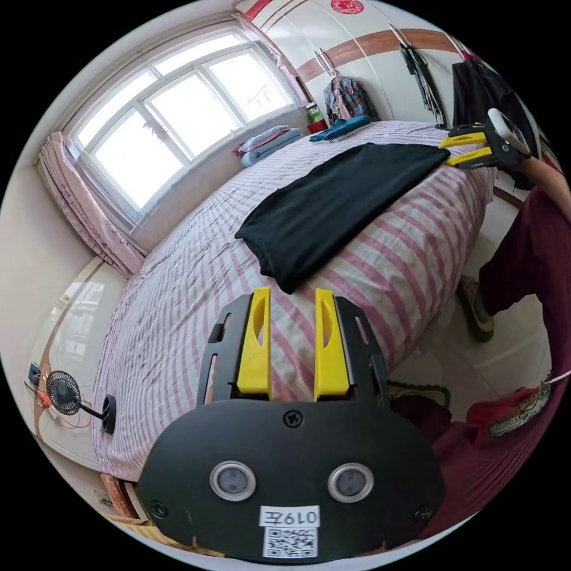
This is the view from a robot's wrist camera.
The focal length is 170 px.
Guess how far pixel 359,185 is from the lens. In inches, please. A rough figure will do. 15 inches
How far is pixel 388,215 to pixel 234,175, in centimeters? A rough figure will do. 256 centimeters
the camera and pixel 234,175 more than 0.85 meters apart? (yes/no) Yes
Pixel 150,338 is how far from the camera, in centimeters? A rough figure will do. 53 centimeters
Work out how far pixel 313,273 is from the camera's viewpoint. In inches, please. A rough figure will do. 12 inches
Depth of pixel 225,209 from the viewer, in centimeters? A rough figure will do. 96 centimeters
